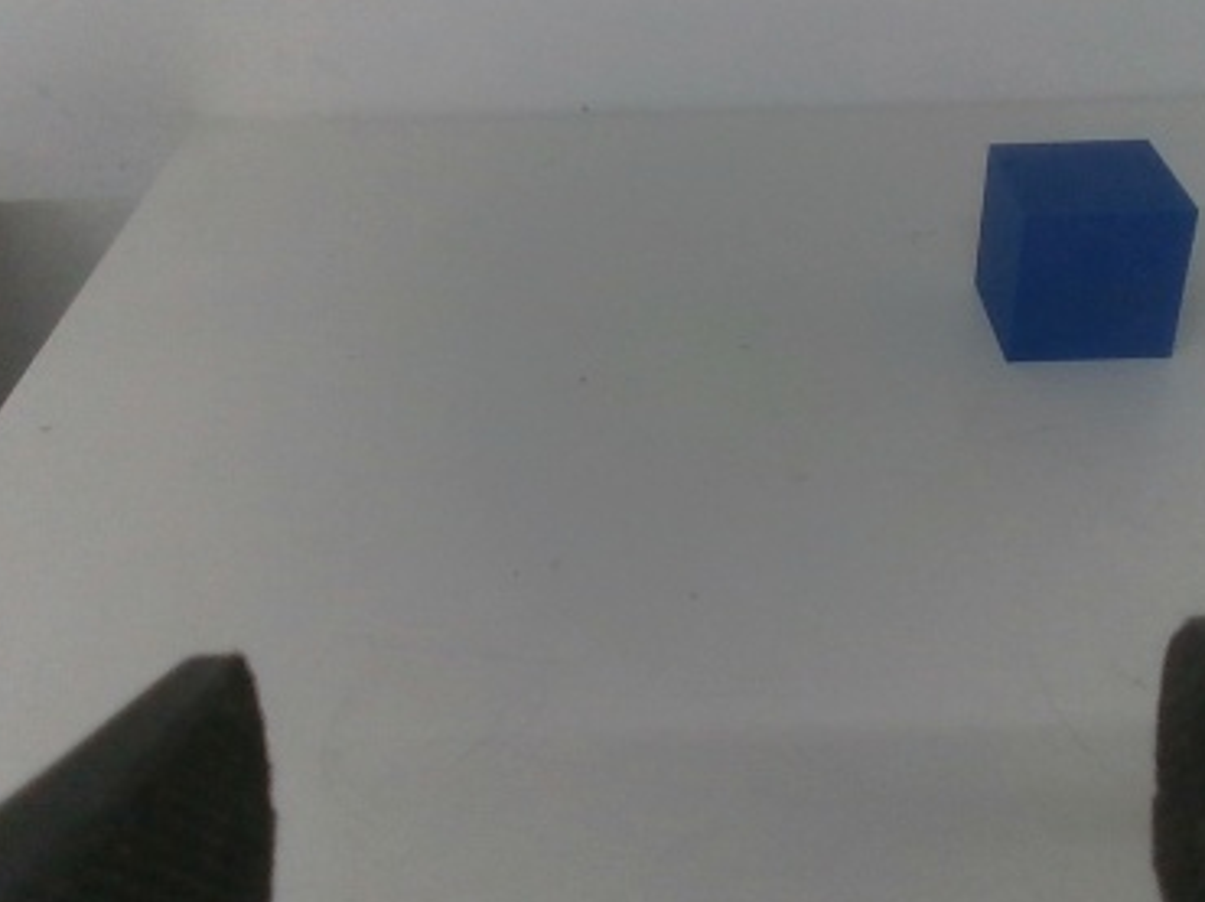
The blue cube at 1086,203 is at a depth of 43.7 cm.
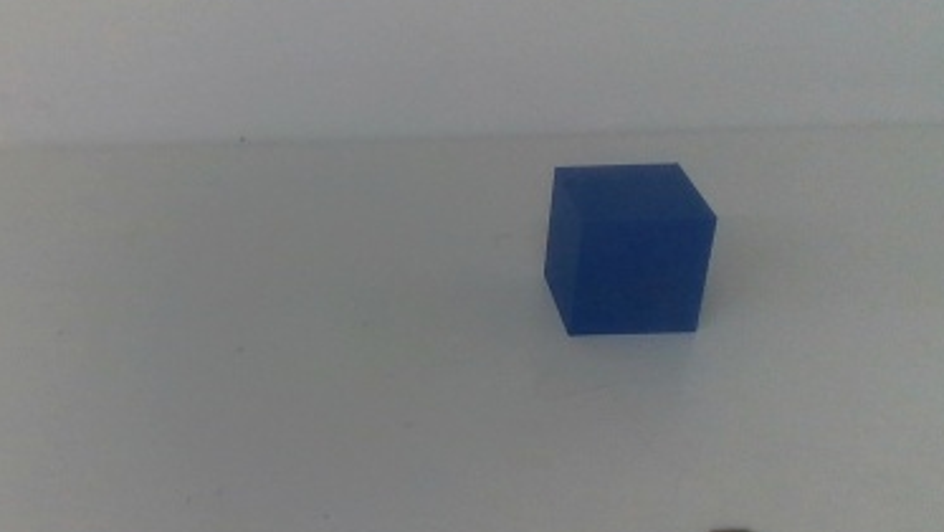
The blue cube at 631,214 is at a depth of 43.5 cm.
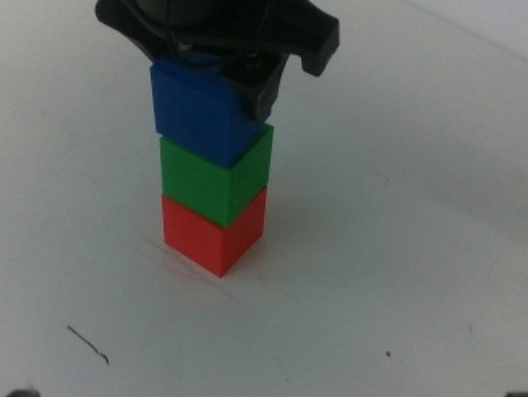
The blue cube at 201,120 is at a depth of 38.9 cm.
